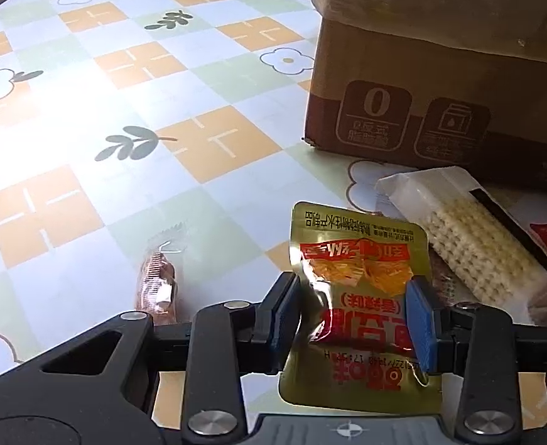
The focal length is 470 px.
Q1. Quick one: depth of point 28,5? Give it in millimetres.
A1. 393 millimetres

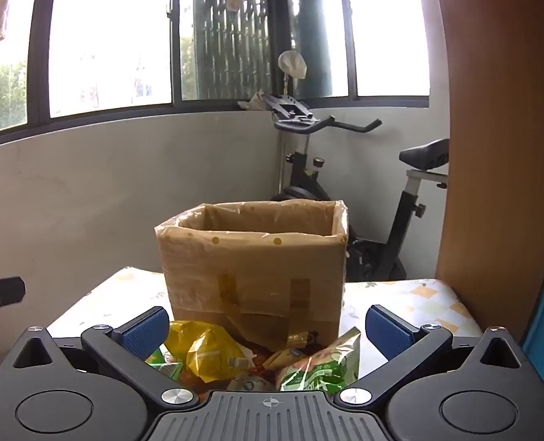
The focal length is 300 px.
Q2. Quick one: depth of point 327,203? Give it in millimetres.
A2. 602 millimetres

